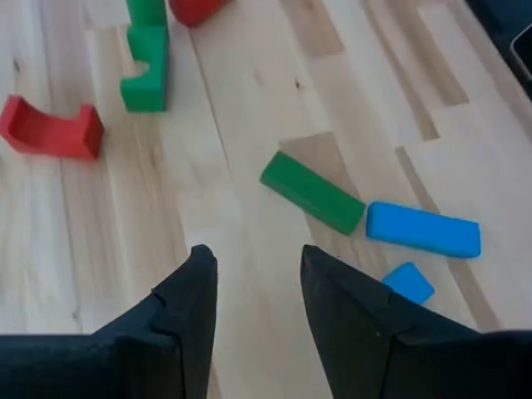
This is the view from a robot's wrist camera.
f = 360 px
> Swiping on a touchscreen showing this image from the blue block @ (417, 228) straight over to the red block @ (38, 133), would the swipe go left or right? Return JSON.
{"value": "left"}
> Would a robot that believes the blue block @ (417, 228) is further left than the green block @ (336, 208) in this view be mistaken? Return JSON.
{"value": "yes"}
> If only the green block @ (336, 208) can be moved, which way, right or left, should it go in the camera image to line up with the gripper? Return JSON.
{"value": "left"}
